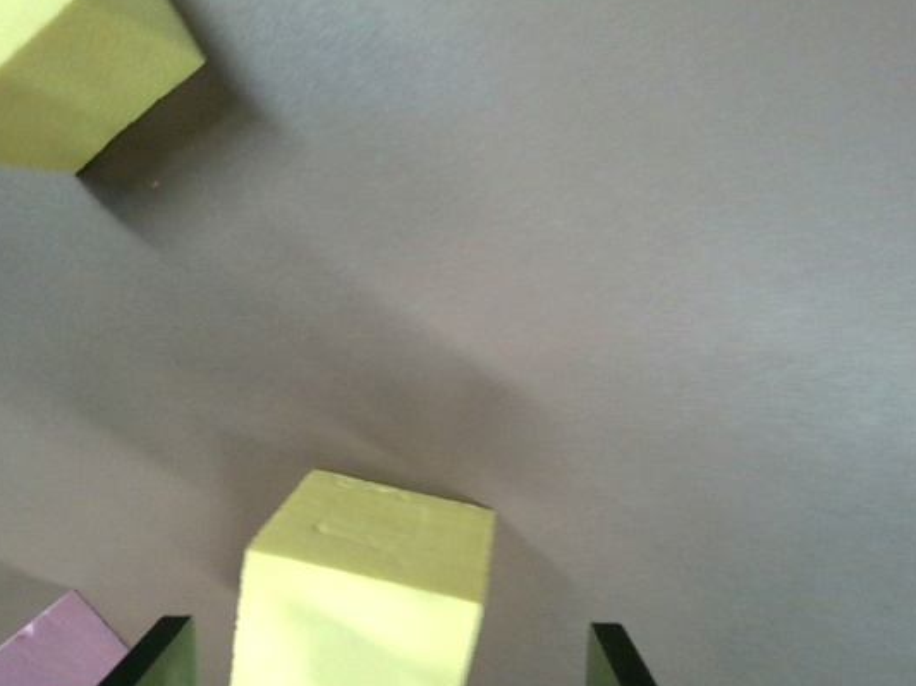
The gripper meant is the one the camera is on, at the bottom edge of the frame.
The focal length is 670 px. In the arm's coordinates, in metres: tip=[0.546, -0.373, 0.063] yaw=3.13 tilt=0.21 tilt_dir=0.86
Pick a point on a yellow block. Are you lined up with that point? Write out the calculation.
Yellow block: at (363, 573)
Where the gripper would land: (400, 634)
Gap right in the image ≈ -0.009 m
Gap up in the image ≈ 0.016 m
Image right, in the arm's axes = (cos(yaw), sin(yaw)) = (cos(3.13), sin(3.13)) = (-1.000, 0.012)
Image up, in the arm's axes = (-sin(yaw), cos(yaw)) = (-0.012, -1.000)
Move = gap right * image right + gap up * image up = -0.009 * (-1.000, 0.012) + 0.016 * (-0.012, -1.000) = (0.009, -0.016) m
Goal = tip + move = (0.546, -0.373) + (0.009, -0.016) = (0.555, -0.389) m
Distance to move = sqrt(0.009^2 + (-0.016)^2) = 0.018 m
Lined up (within 0.02 m)? 0.018 < 0.02, so yes
